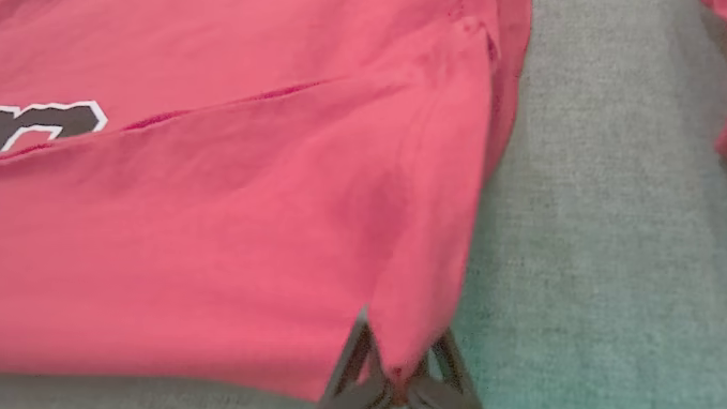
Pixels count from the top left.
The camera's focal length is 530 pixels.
### What's the depth of the point at (484, 190) in this frame in cm? Use a full sentence.
Measured from the camera, the point at (484, 190) is 14 cm away.

### Answer this for the image: the cloth at pixel (408, 339) closer to the camera than the point at (103, 178)? (yes/no)
Yes

### Could you figure out which of the point at (575, 299) and the point at (209, 70) is farther away? Use a full sentence.
Seen from the camera, of the point at (575, 299) and the point at (209, 70) the further one is the point at (209, 70).

### How far off is the point at (510, 341) from whoever took this picture in cm? Use a full sentence.
Measured from the camera, the point at (510, 341) is 11 cm away.

